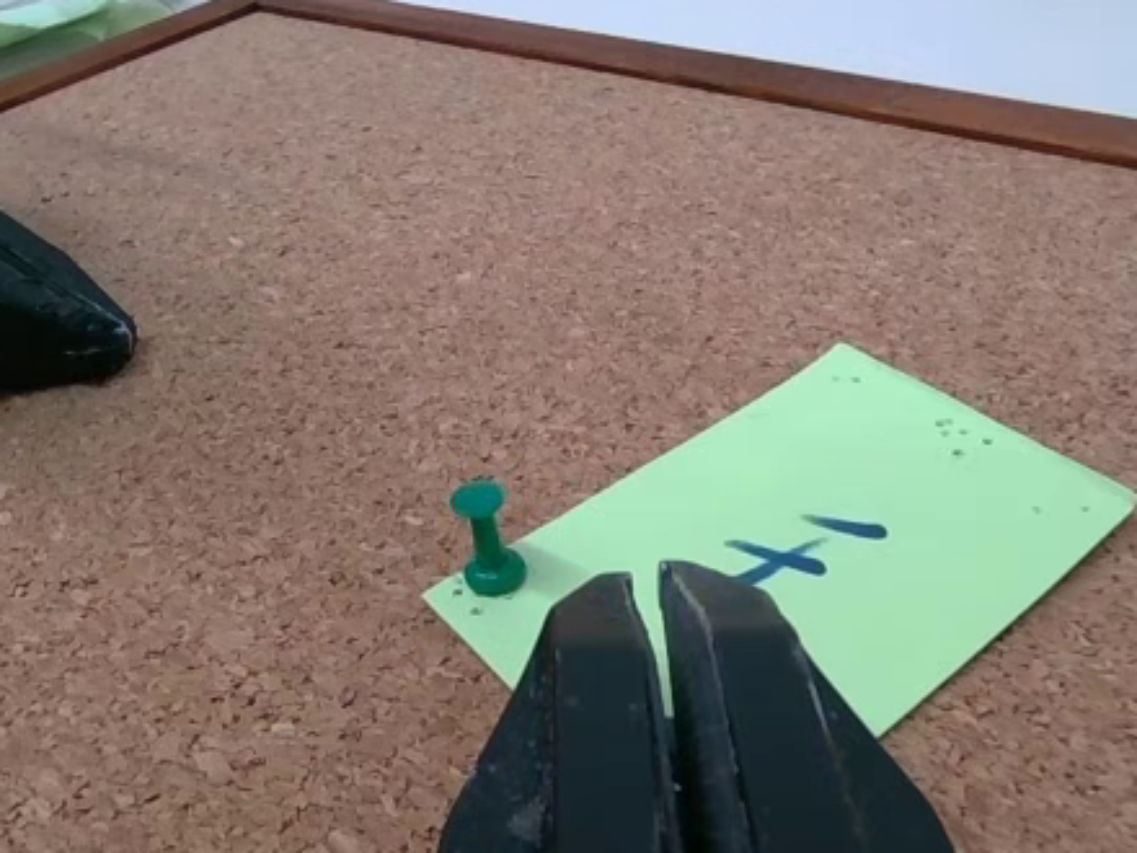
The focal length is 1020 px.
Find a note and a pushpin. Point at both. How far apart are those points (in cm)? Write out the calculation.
Note: pixel (905, 523), depth ≈ 12.7 cm
Pushpin: pixel (497, 572), depth ≈ 12.5 cm
Offset across the image ≈ 5.1 cm
Depth offset = 12.7 − 12.5 = 0.2 cm
Distance = √(offset across the image² + depth offset²) = √(5.1² + 0.2²) = 5.1 cm
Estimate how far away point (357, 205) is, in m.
0.211
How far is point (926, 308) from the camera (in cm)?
16.3
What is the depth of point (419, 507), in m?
0.139
